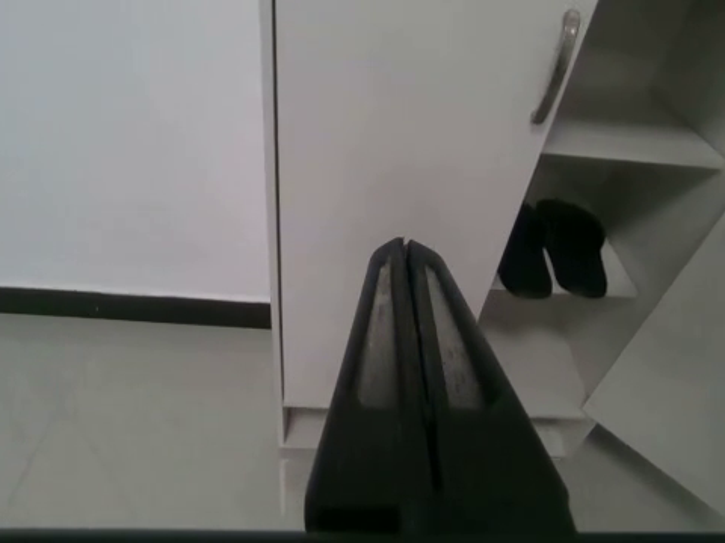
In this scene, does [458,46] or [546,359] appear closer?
[458,46]

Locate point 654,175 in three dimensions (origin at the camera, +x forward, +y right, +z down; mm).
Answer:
(636, 377, -124)

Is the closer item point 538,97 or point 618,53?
point 538,97

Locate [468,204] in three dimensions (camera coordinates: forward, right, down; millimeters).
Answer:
(460, 98, -62)

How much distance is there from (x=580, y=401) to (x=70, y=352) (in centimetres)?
87.1

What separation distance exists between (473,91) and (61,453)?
78.5 cm

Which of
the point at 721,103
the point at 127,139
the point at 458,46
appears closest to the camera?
the point at 458,46

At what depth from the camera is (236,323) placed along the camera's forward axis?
943 millimetres

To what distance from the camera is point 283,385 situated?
636 millimetres

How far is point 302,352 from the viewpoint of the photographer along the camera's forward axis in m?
0.595

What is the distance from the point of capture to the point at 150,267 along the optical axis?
86.1 cm

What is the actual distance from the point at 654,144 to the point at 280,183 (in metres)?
0.396

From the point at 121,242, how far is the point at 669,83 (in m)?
0.834

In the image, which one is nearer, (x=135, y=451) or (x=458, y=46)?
(x=458, y=46)

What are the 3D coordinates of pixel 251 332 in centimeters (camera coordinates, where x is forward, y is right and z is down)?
(95.0, -21.3, 11.7)

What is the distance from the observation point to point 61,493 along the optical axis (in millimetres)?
716

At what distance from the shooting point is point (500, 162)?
43.1 cm

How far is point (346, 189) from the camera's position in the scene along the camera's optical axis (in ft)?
1.441

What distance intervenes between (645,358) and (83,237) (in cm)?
85.7

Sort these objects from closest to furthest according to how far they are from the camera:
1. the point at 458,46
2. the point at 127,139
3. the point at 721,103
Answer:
the point at 458,46 → the point at 721,103 → the point at 127,139

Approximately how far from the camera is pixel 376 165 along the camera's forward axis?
0.424m

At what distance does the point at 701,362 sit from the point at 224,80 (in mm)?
681

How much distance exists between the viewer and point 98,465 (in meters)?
0.748
